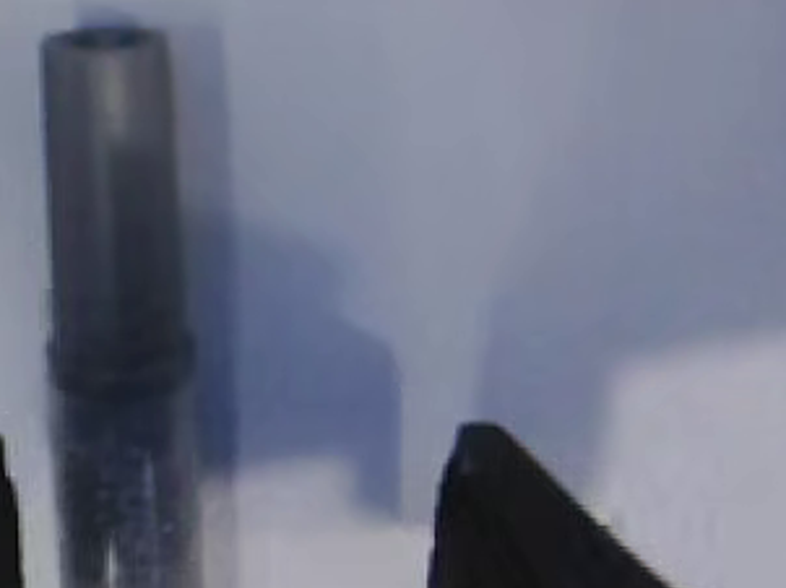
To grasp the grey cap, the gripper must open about eleven millimetres.
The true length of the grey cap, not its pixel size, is thirty-three millimetres.
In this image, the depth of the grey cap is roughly one hundred twelve millimetres.
